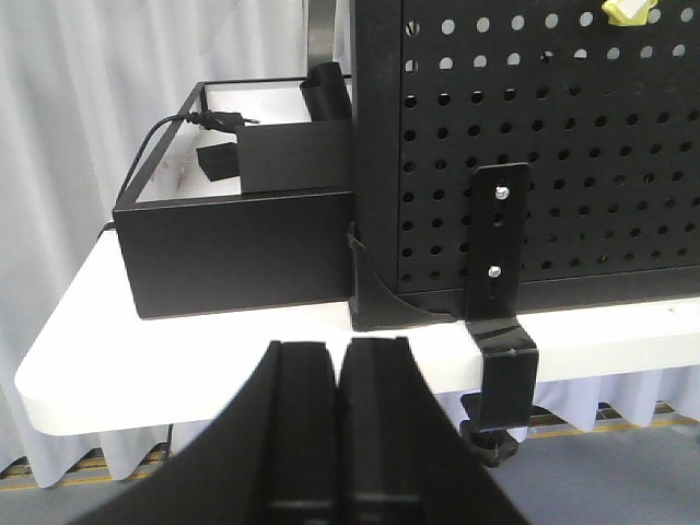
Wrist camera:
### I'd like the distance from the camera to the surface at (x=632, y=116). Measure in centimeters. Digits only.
26.8

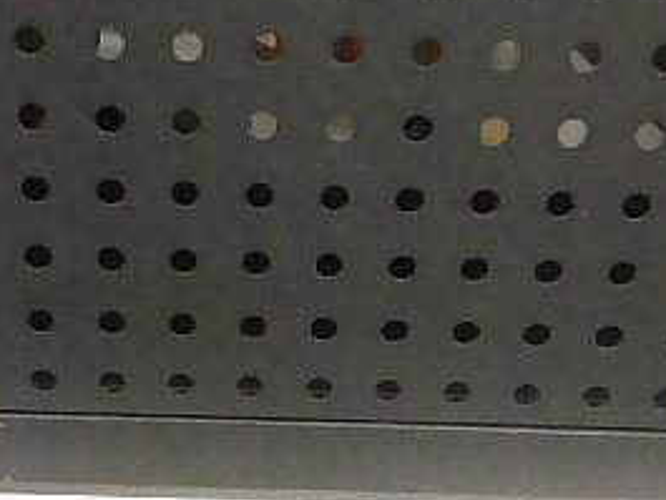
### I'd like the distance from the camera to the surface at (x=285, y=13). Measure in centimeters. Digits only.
25.0

